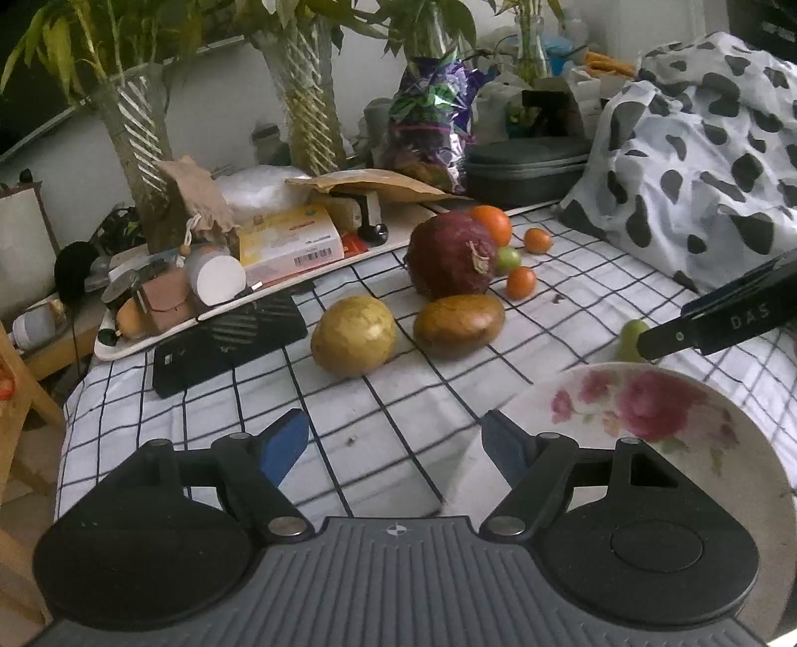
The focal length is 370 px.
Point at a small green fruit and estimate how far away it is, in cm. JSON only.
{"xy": [507, 255], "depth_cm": 33.0}
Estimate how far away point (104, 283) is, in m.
0.53
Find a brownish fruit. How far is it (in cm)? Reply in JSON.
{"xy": [452, 326], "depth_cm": 24.3}
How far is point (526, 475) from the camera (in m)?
0.08
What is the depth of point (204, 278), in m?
0.32
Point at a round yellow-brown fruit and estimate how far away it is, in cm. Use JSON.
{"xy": [352, 340], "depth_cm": 23.0}
